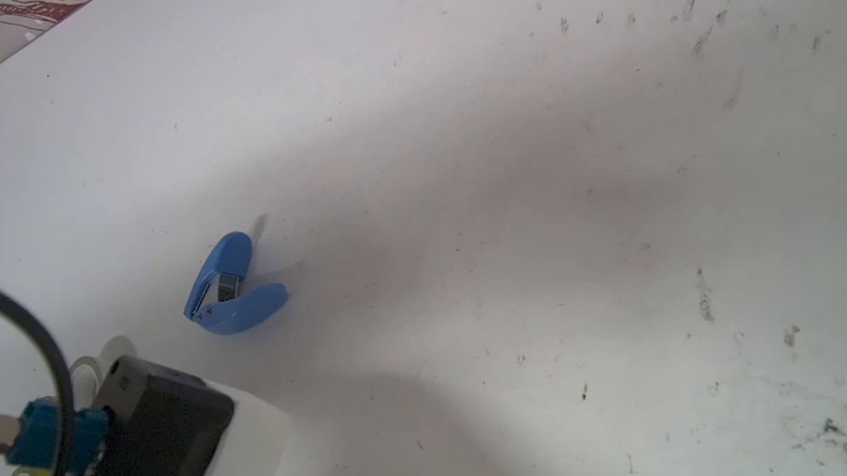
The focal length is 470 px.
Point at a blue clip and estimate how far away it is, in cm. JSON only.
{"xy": [234, 313], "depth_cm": 27.8}
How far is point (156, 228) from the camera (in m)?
0.35
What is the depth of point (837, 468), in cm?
17.6
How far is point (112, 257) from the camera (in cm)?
36.8
